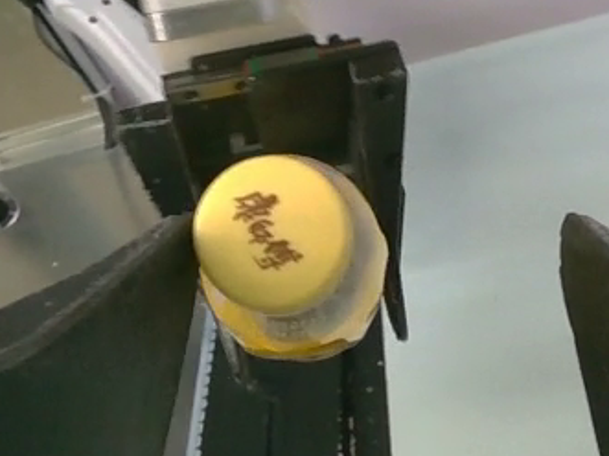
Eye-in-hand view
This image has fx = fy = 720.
The yellow cap is located 2.2 centimeters from the end effector's fingertips.
